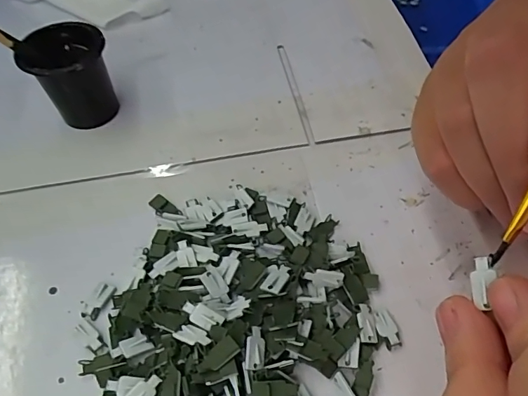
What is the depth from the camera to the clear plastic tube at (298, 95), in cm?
23.4
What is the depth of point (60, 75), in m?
0.195
